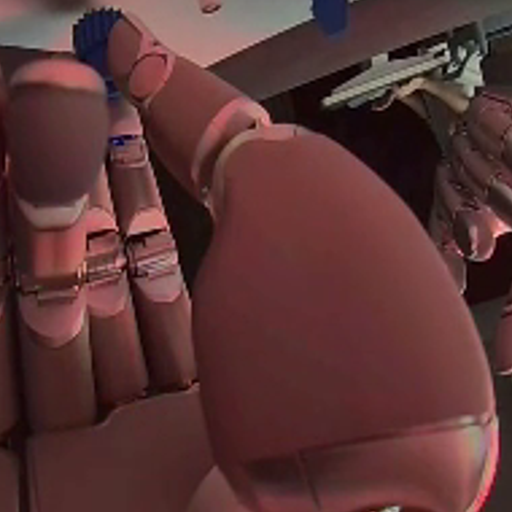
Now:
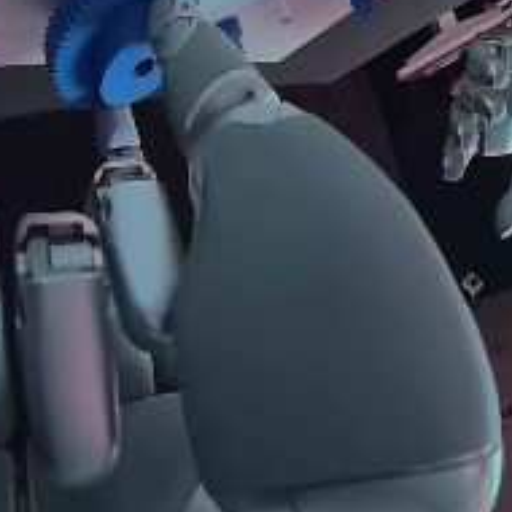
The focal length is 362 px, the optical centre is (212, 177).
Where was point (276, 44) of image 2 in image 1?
[195, 40]
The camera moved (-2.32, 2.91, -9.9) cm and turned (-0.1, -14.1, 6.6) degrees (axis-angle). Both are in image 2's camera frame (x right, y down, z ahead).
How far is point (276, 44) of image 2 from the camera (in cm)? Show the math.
In image 1: (195, 40)
Lens distortion: too large to triangulate
Estimated depth ~ 31.3 cm
